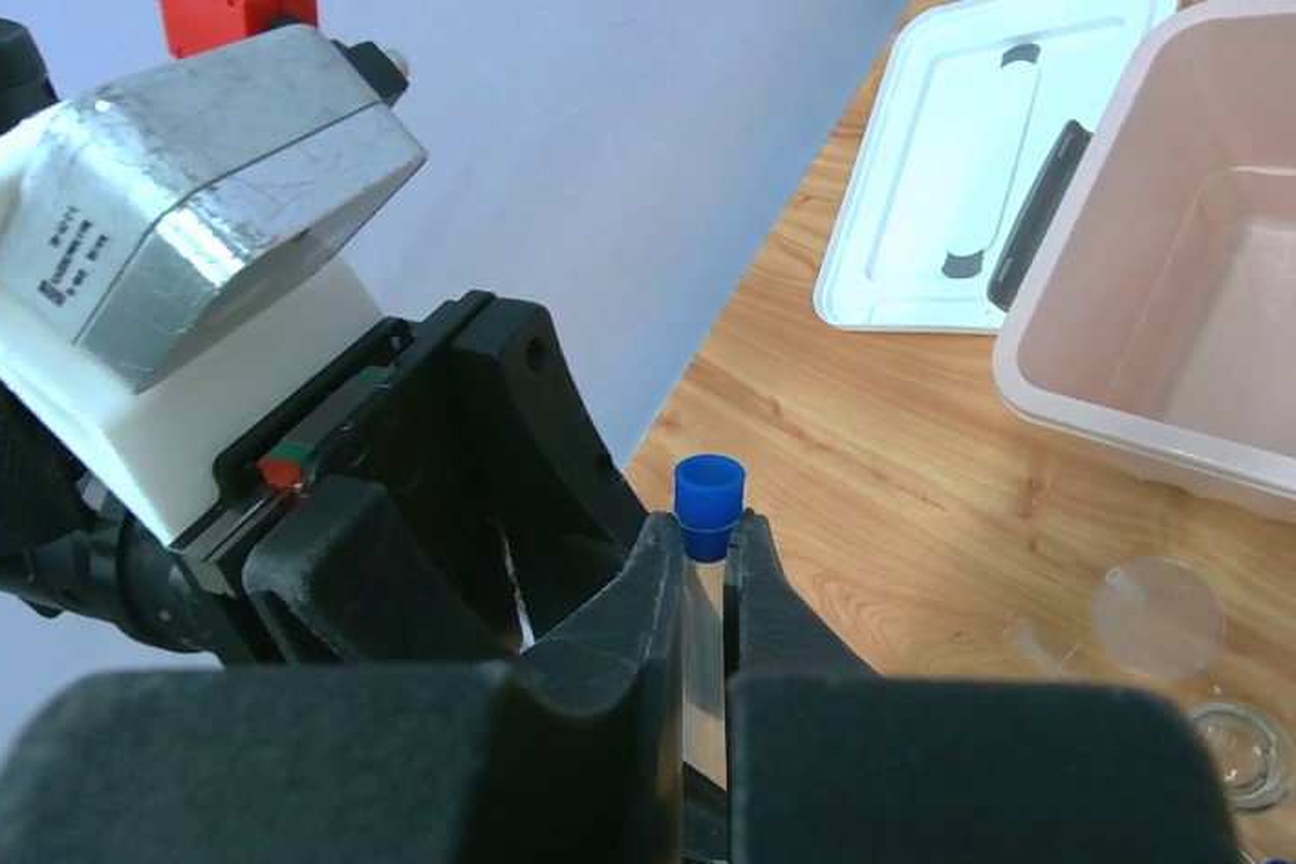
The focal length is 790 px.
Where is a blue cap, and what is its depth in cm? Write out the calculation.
Position in the image: (709, 495)
Edges: (674, 507), (742, 507)
Apparent size = 742 − 674 = 68 px
Physical size ≈ 1.2 cm
Depth = focal length × physical size ÷ apparent size = 790 × 1.2 ÷ 68 = 13.9 cm
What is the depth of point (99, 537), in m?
0.16
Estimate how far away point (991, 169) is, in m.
0.57
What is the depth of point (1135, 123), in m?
0.37
